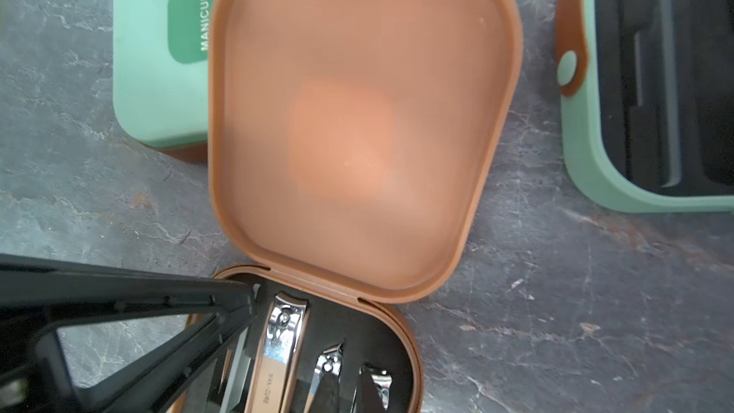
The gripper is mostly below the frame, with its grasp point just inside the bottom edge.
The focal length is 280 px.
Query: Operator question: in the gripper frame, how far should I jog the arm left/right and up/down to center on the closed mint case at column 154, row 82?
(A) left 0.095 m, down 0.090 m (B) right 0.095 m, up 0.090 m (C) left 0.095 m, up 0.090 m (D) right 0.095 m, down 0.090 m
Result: C
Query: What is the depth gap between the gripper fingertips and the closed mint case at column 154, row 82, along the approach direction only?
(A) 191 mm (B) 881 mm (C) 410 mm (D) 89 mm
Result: D
